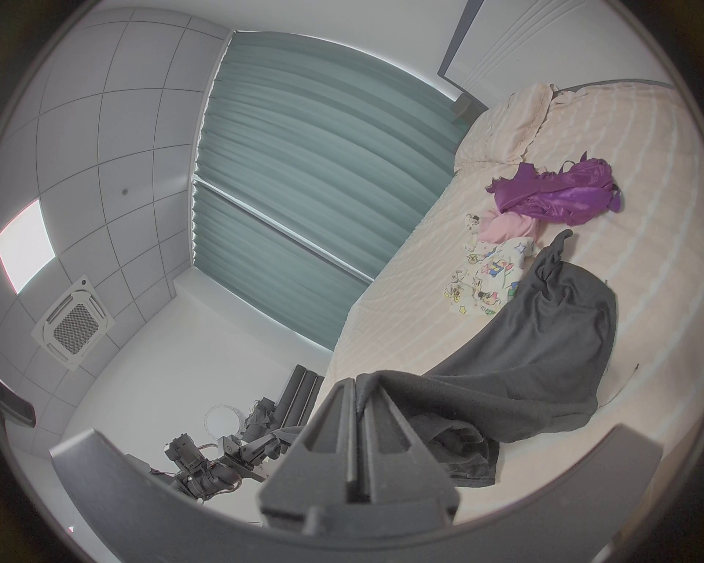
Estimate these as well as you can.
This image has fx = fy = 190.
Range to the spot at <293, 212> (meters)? Roughly 1.817 m.
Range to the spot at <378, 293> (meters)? Roughly 1.316 m.
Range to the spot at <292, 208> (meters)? Roughly 1.796 m.
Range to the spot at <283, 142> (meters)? Roughly 1.432 m.
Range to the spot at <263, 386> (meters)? Roughly 2.340 m.
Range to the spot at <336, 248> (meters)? Roughly 1.945 m.
